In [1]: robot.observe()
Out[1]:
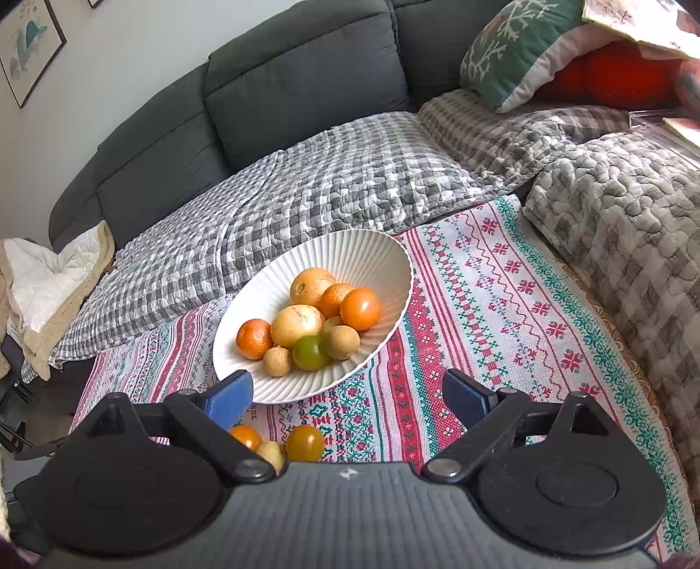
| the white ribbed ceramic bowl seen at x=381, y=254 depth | 12.3 in |
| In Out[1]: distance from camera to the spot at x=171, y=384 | 14.1 in |
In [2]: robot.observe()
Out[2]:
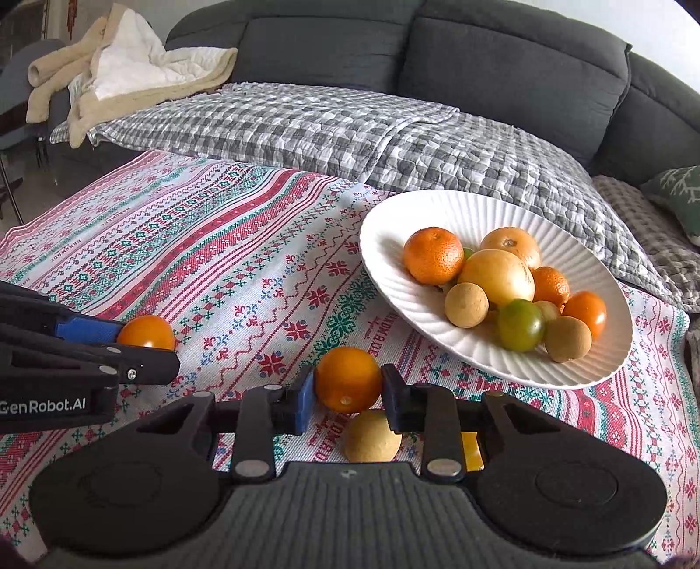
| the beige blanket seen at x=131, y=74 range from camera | 27.9 in |
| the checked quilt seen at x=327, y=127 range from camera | 14.1 in |
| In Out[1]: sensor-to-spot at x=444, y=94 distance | 25.4 in |
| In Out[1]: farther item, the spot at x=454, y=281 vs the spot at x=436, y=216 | The spot at x=436, y=216 |
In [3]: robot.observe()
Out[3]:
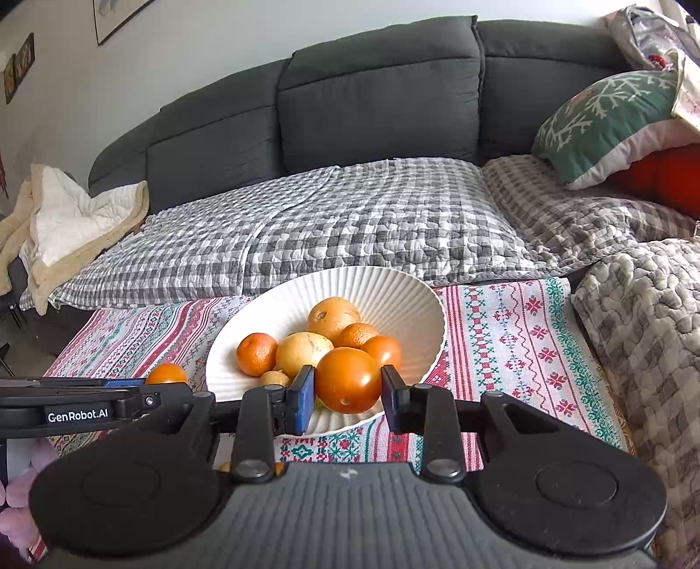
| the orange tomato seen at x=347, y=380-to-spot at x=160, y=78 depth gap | 34.7 in |
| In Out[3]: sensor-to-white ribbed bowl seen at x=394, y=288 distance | 12.4 in |
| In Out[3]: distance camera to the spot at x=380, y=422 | 8.8 in |
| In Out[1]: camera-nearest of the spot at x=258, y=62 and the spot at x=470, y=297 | The spot at x=470, y=297 |
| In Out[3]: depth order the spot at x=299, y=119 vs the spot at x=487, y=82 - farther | The spot at x=299, y=119 |
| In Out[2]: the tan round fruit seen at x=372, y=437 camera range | 5.2 in |
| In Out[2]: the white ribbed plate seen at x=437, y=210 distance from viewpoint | 10.5 in |
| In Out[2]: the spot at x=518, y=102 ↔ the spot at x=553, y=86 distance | 4.2 in |
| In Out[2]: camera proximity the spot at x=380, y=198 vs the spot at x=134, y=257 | The spot at x=134, y=257 |
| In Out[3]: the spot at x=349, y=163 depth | 31.4 in |
